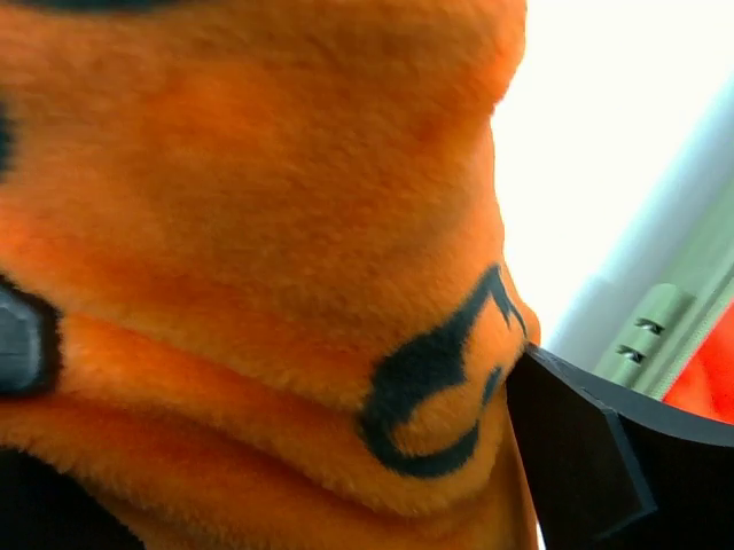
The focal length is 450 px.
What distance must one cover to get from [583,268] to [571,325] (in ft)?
0.136

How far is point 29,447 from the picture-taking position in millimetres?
61

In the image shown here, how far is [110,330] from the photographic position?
65mm

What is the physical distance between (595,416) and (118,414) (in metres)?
0.084

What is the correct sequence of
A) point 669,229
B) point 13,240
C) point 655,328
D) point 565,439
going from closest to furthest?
point 13,240
point 565,439
point 655,328
point 669,229

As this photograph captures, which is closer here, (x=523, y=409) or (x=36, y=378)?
(x=36, y=378)

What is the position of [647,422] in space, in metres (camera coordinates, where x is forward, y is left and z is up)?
(0.077, -0.047, -0.024)

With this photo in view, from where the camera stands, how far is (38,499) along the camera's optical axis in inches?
2.43

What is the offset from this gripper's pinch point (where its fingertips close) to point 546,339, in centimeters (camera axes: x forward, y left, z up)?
(17.1, -12.4, -2.0)

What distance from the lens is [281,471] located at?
2.90 inches

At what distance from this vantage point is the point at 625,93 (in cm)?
32.1

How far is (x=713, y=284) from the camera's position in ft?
0.666

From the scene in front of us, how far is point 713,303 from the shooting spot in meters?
0.197

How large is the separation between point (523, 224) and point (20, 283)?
311 millimetres

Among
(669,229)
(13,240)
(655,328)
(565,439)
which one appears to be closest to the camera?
(13,240)

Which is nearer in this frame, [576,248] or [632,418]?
[632,418]

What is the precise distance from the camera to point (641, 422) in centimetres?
7.7

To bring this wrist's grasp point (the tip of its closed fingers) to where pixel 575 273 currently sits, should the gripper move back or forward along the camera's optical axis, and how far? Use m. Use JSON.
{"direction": "forward", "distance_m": 0.171}

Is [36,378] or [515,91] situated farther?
[515,91]

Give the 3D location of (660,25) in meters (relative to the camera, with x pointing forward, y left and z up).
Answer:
(0.319, -0.204, 0.183)

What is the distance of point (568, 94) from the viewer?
327mm

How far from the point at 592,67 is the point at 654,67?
0.042m

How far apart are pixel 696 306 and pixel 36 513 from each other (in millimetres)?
243

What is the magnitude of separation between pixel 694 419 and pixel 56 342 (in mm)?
104

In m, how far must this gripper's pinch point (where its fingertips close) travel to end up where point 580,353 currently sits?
0.225

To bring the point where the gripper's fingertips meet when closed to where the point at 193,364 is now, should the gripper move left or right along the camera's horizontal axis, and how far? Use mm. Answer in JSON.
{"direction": "left", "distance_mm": 25}

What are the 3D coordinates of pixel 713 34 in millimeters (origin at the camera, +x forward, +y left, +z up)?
(313, -237, 172)
